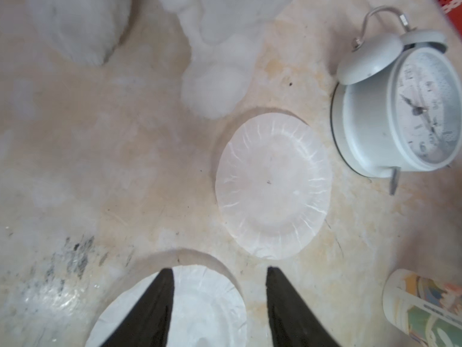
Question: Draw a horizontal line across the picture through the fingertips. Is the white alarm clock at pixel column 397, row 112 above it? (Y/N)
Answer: Y.

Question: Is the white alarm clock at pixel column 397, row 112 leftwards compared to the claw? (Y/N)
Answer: N.

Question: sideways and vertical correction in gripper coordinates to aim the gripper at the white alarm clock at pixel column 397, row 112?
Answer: 0.142 m to the right and 0.049 m up.

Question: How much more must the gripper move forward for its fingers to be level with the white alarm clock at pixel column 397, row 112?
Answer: 0.099 m.

